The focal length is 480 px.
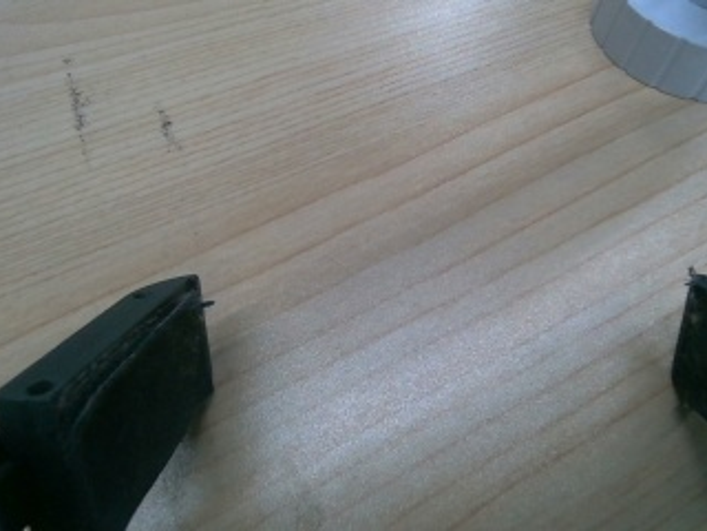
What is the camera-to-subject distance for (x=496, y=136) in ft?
0.395

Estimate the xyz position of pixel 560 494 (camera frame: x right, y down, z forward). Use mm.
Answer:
(37, 41, 83)

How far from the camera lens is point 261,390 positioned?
9.6cm

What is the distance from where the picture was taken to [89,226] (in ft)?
0.383

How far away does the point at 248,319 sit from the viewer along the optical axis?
0.338 feet

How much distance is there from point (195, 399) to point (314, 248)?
4.1 cm

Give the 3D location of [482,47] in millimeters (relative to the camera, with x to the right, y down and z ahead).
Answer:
(37, -63, 135)

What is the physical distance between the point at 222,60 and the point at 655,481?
0.145m

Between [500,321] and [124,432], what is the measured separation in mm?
70

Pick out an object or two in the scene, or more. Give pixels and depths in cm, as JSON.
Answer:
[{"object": "bench", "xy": [363, 167], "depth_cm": 11.9}]

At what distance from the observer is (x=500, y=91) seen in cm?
12.7

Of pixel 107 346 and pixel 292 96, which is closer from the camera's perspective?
pixel 107 346

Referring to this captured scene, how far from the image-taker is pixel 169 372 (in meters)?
0.075

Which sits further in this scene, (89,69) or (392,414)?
(89,69)

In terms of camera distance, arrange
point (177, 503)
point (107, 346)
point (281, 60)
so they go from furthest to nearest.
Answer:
1. point (281, 60)
2. point (177, 503)
3. point (107, 346)

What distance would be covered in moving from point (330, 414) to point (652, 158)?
99 millimetres

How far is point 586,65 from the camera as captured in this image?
5.09 inches

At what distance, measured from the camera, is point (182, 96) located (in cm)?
13.4
